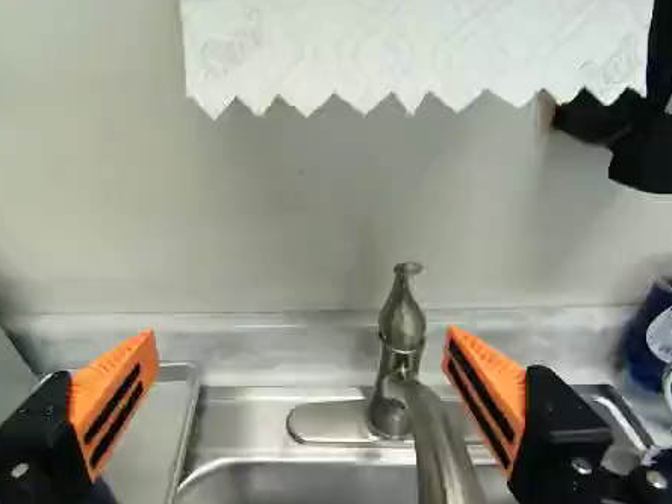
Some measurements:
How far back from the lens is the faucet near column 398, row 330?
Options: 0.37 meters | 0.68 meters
0.37 meters
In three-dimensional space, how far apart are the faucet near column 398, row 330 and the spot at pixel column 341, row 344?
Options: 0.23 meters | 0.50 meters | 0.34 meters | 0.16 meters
0.16 meters
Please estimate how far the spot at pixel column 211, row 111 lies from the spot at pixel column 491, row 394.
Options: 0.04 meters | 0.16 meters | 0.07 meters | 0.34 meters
0.16 meters
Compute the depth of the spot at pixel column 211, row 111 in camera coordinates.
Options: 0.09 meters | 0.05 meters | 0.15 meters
0.15 meters
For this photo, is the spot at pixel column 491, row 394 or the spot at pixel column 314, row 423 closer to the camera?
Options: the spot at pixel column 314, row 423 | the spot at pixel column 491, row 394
the spot at pixel column 491, row 394
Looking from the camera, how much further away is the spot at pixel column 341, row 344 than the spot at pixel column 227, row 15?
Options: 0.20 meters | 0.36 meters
0.36 meters
